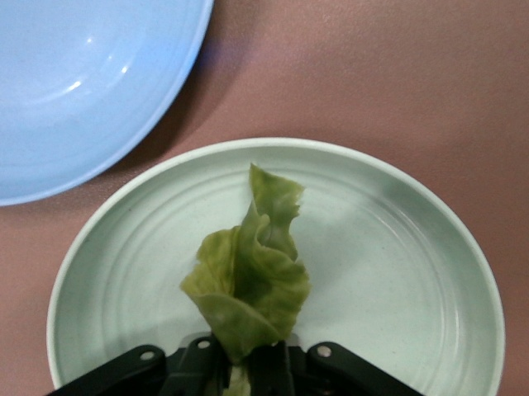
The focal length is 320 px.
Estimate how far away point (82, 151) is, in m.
0.129
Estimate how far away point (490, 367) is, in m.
0.135
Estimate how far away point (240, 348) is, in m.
0.118
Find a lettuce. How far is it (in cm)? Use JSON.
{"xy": [249, 286], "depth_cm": 12.8}
